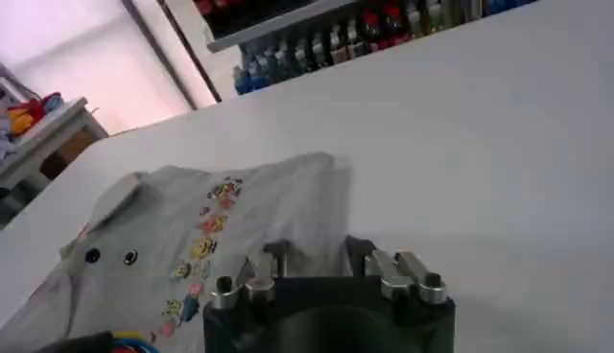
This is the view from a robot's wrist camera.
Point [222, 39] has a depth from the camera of 1232 millimetres.
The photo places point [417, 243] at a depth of 214 millimetres.
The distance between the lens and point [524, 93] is 283 millimetres.
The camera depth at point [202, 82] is 2144 millimetres.
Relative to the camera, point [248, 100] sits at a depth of 494 millimetres.
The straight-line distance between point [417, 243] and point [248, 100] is 367 millimetres.
